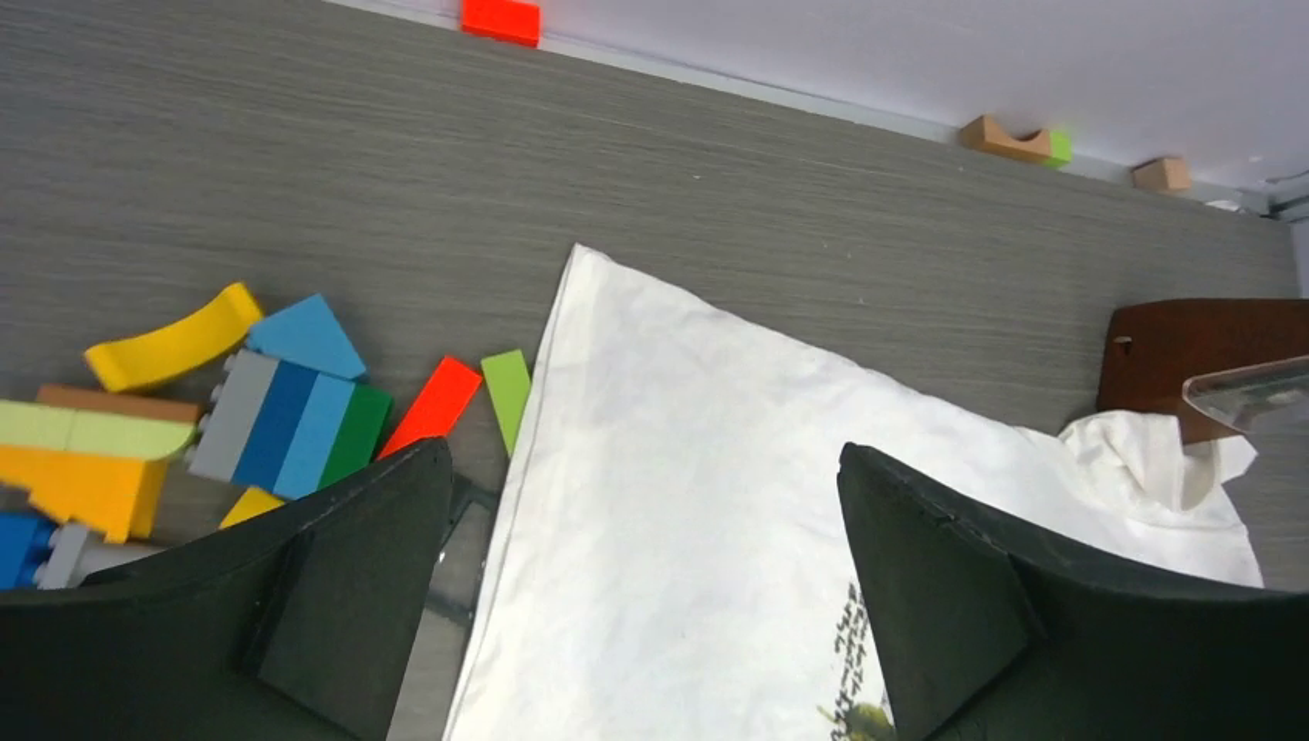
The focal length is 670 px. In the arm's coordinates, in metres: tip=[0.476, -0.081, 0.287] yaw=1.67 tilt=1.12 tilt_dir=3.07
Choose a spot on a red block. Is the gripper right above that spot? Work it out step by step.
Red block: pixel (448, 392)
Spot straight below the gripper: (502, 497)
Error right in the picture ≈ -0.034 m
Error up in the picture ≈ 0.058 m
Picture right, in the arm's axes = (cos(yaw), sin(yaw)) = (cos(1.67), sin(1.67)) = (-0.099, 0.995)
Picture up, in the arm's axes = (-sin(yaw), cos(yaw)) = (-0.995, -0.099)
Move = error right * picture right + error up * picture up = -0.034 * (-0.099, 0.995) + 0.058 * (-0.995, -0.099) = (-0.054, -0.040) m
Goal = tip + move = (0.476, -0.081) + (-0.054, -0.040) = (0.422, -0.121) m
Length of the move = sqrt((-0.054)^2 + (-0.040)^2) = 0.067 m
Lined up (within 0.02 m)? 0.067 >= 0.02, so no
